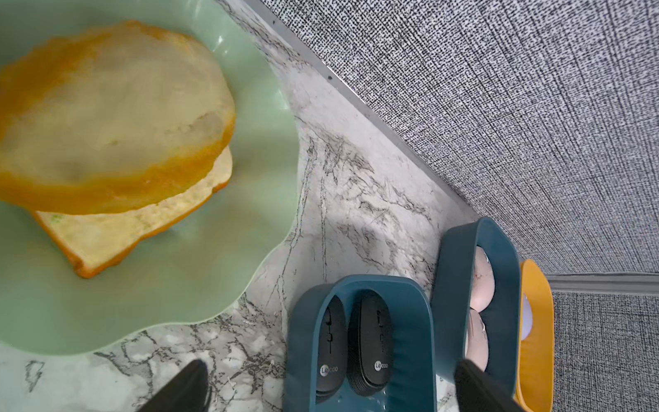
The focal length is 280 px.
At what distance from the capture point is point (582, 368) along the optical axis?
0.661 m

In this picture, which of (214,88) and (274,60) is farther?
(274,60)

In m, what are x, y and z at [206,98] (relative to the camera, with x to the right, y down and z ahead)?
(-0.076, -0.062, 0.171)

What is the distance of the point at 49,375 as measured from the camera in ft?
0.534

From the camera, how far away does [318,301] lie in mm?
225

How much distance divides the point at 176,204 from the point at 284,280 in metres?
0.121

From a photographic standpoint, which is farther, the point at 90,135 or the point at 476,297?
the point at 476,297

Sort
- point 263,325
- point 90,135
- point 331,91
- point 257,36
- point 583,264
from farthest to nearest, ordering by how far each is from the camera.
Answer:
point 583,264, point 331,91, point 257,36, point 263,325, point 90,135

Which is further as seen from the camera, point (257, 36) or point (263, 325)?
point (257, 36)

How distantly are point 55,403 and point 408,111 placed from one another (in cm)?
45.5

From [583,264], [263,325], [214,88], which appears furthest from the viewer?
[583,264]

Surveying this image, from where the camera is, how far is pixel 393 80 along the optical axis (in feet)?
1.262

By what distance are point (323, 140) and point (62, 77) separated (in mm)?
236

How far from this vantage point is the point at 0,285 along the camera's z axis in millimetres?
127

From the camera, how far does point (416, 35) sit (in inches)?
13.08

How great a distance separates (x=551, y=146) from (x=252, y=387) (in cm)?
48.8

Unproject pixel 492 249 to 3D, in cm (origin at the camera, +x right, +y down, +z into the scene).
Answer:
(27.7, 7.1, 47.6)

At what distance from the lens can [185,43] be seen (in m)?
0.168

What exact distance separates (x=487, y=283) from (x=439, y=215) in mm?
129

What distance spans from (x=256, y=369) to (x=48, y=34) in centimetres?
26.5

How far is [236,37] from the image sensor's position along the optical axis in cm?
21.8

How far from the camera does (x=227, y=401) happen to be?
0.221 metres

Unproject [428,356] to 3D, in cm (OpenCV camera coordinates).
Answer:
(10.4, 15.0, 29.1)
